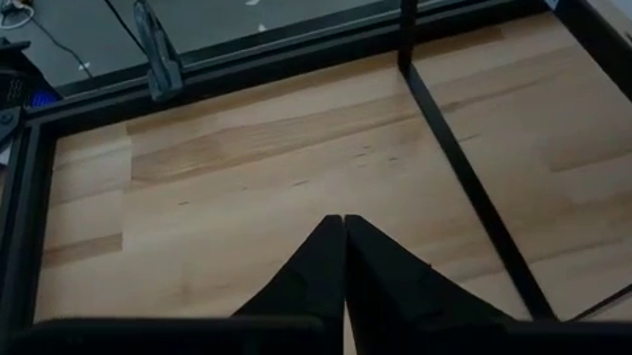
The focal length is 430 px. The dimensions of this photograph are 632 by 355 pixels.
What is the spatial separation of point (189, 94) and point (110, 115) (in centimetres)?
6.4

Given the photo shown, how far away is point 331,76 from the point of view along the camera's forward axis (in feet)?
1.070

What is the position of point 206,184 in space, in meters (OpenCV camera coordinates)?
(-0.075, 0.004, 0.288)

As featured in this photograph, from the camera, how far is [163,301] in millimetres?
249

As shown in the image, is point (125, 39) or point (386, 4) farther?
point (125, 39)

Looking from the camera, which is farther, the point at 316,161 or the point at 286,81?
the point at 286,81

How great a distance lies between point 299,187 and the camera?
27.7cm

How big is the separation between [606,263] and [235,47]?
1582 mm

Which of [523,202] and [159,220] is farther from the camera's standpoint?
[159,220]

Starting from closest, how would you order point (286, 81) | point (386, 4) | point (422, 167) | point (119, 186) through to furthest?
point (422, 167), point (119, 186), point (286, 81), point (386, 4)

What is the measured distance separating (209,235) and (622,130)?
0.269 m

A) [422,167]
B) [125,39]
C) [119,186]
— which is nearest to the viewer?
[422,167]

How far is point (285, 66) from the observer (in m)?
0.323

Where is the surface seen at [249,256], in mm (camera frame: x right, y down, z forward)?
(-40, 47, 257)

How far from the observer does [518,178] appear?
26.1 centimetres

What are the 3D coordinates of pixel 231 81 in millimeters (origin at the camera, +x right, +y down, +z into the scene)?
(-65, -74, 323)

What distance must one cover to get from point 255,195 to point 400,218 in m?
0.094

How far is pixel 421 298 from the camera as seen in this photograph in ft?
0.212

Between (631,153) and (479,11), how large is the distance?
145mm

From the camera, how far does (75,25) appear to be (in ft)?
6.475

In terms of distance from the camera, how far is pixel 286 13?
5.566ft

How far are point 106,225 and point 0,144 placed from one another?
11.3 cm

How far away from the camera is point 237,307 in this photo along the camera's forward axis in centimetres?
24.3
